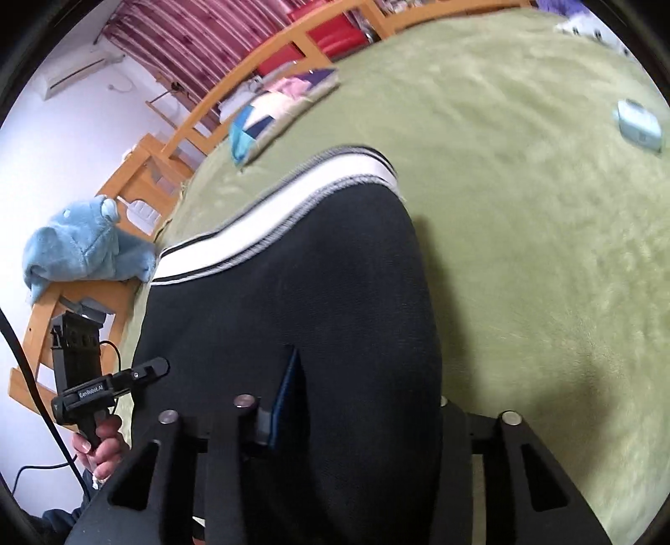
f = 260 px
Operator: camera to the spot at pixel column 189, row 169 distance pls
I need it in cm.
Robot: About 109.1 cm from the camera.
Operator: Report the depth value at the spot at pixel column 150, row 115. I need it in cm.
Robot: 138.5 cm or so.
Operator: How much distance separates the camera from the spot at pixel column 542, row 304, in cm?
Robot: 11.4 cm.
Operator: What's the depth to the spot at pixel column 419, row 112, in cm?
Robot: 27.6 cm, roughly.
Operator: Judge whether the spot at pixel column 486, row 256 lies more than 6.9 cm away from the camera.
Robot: Yes
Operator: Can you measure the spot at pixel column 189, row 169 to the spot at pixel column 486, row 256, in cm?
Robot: It's about 142.4 cm.
